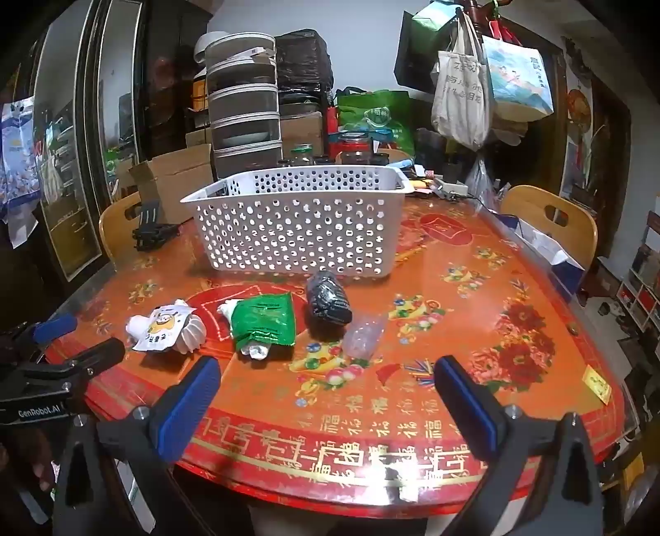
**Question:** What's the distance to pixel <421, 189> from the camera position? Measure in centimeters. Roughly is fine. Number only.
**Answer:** 66

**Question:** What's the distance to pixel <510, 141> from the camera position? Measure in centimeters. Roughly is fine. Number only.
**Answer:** 70

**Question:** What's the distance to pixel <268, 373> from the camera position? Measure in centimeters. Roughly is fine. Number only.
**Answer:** 22

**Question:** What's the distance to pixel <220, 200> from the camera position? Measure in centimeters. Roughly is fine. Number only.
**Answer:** 28

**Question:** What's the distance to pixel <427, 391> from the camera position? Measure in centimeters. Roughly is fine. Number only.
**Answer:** 19

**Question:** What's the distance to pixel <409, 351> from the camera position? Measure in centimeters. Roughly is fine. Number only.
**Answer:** 23

